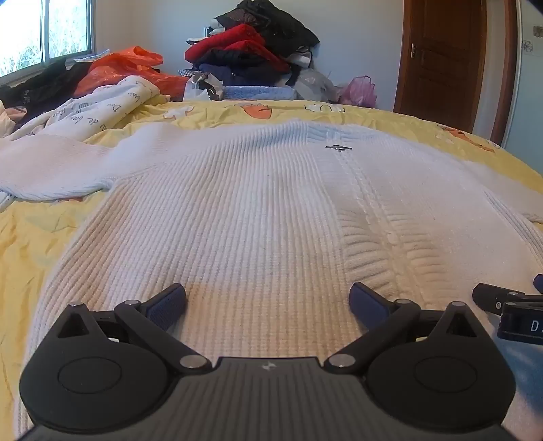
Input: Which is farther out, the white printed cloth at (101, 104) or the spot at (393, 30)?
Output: The spot at (393, 30) is further.
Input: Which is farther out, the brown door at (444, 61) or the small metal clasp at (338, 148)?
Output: The brown door is further.
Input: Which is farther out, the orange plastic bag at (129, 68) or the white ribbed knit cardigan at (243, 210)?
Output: The orange plastic bag is further.
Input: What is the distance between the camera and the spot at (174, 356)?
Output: I'd say 2.4 in.
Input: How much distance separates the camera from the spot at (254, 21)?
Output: The camera is 50.5 in from the spot at (254, 21).
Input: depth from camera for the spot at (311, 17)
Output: I'd say 61.9 in.
